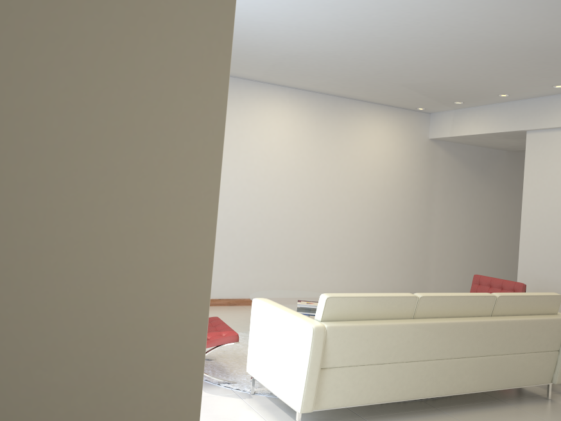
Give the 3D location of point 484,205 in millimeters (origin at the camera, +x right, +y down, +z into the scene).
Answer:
(3657, -98, 10108)

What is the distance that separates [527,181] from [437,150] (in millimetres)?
2060

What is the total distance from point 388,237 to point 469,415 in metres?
4.94

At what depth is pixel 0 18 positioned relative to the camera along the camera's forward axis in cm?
143

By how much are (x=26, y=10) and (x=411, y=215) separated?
8442 mm

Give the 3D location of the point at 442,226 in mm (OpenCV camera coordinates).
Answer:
(2777, 279, 9692)

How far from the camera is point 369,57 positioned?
6.25 metres

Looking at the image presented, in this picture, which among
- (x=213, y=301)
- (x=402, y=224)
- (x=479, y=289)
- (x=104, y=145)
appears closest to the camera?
(x=104, y=145)

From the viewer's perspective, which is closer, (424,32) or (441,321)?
(441,321)

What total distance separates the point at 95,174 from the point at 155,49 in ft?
1.28

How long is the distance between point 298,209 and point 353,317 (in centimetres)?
460

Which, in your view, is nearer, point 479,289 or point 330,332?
point 330,332

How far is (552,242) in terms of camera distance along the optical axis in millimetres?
7341

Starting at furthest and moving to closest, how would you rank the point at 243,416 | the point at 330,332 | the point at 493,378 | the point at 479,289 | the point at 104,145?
1. the point at 479,289
2. the point at 493,378
3. the point at 243,416
4. the point at 330,332
5. the point at 104,145

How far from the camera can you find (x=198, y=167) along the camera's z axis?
1.68 meters

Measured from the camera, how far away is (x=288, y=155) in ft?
27.3

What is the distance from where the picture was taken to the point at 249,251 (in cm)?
812

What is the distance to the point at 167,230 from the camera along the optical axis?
1646mm

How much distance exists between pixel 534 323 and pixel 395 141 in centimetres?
503

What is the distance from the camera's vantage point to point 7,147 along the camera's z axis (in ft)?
4.77

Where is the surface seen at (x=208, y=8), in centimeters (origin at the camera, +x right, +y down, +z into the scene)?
(-21, -60, 166)

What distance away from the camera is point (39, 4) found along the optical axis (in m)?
1.46

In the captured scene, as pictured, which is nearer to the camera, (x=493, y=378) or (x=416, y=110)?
(x=493, y=378)
